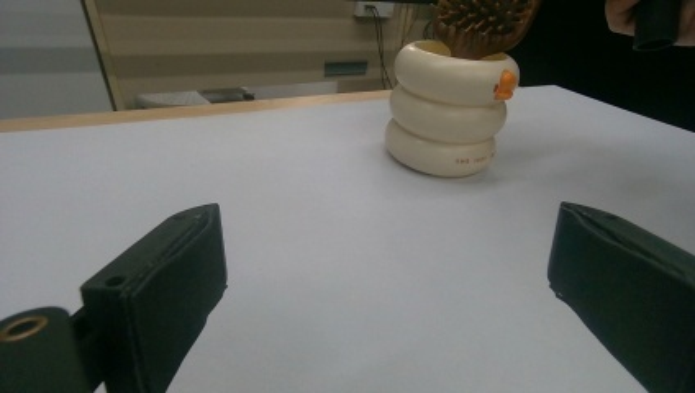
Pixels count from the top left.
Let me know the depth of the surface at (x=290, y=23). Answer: 1.371 meters
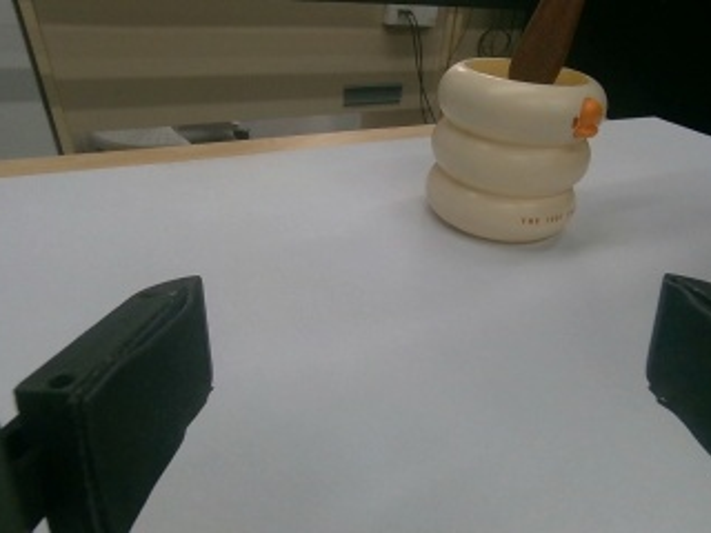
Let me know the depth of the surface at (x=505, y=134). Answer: 0.271 meters
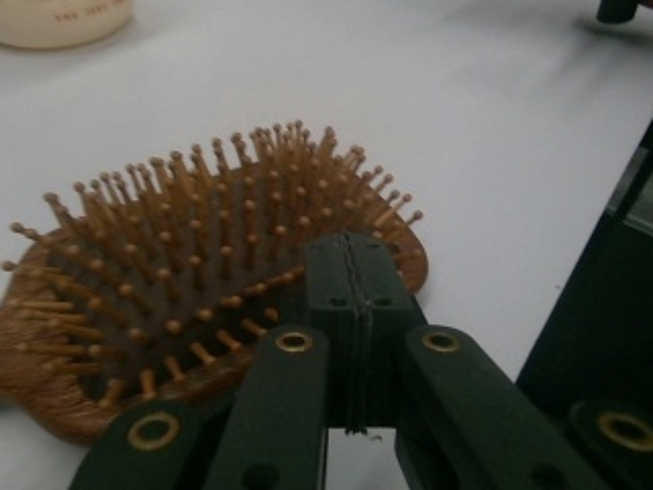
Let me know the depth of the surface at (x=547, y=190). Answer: 0.210 meters
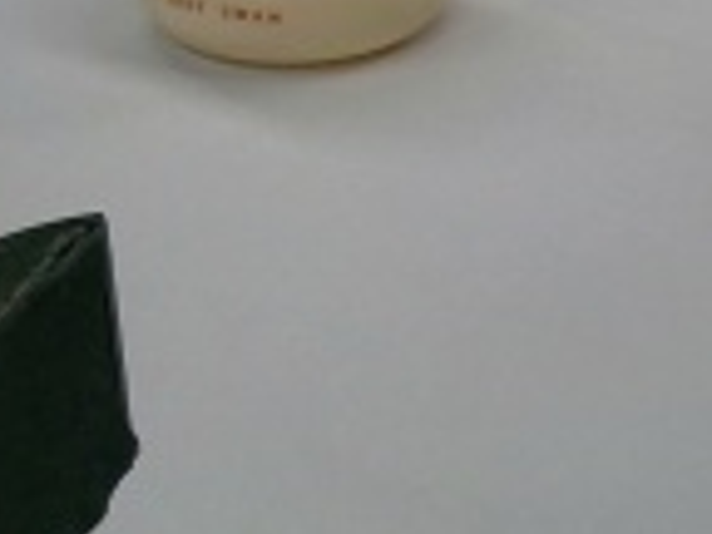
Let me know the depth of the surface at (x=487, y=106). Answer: 0.306 meters
